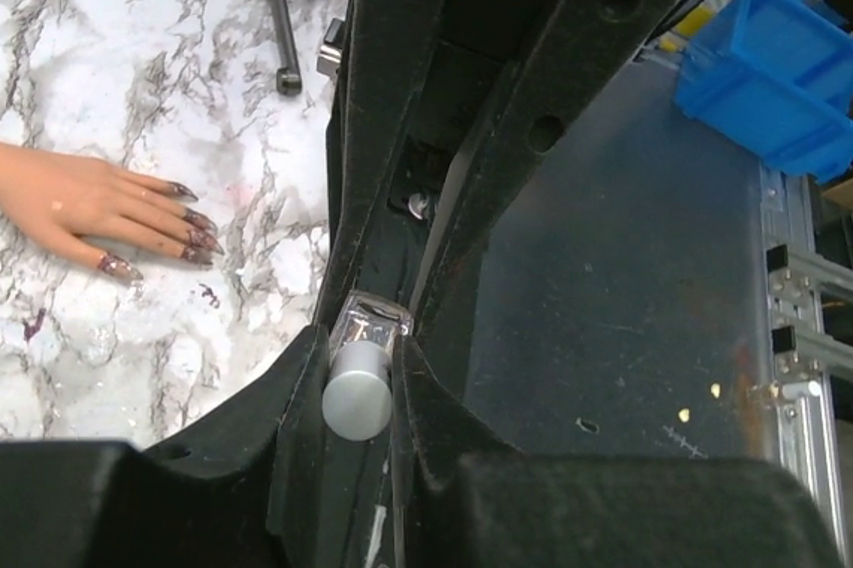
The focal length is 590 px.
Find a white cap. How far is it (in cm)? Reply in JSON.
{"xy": [356, 399], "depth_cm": 12.3}
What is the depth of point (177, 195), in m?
0.512
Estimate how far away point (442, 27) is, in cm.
13.7
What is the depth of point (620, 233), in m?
0.673
